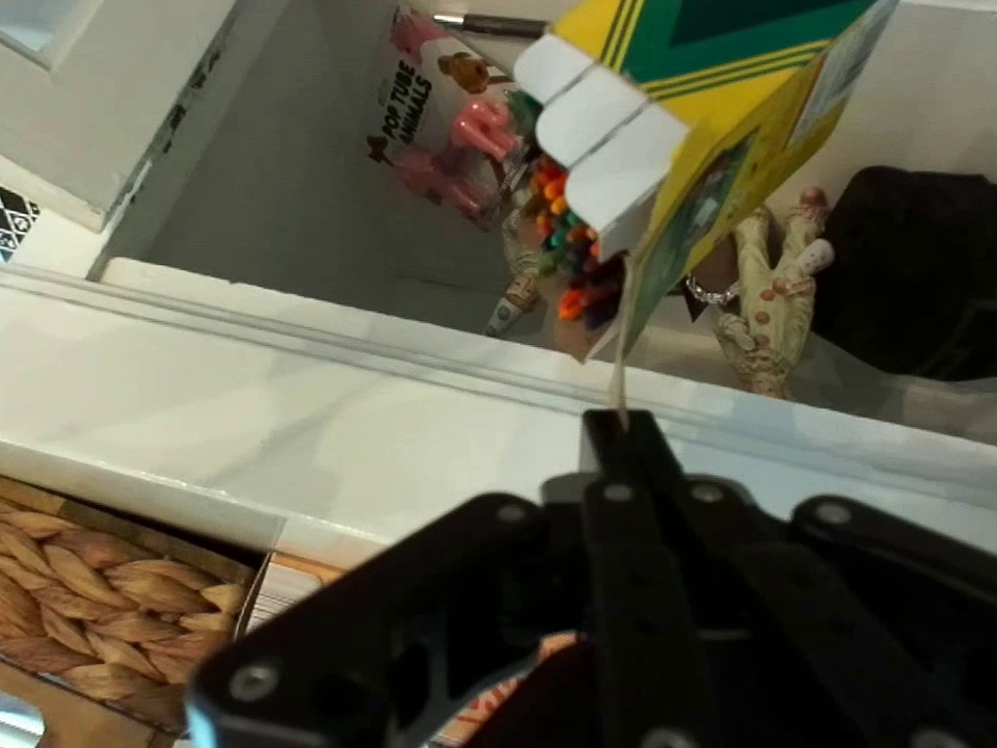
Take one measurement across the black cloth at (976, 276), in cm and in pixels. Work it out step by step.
True span ≈ 14.5 cm
Edge pixels: (961, 379), (990, 183)
Apparent span = √((990 - 961)² + (379 - 183)²) = 198 px
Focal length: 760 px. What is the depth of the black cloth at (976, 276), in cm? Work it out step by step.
Distance = focal length × true span / apparent span = 760 × 14.5 / 198 = 55.7 cm
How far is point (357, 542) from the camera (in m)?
0.276
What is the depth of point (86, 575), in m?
0.355
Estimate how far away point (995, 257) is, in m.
0.514
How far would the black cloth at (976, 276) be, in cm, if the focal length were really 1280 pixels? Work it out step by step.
Distance = focal length × true span / apparent span = 1280 × 14.5 / 198 = 93.7 cm
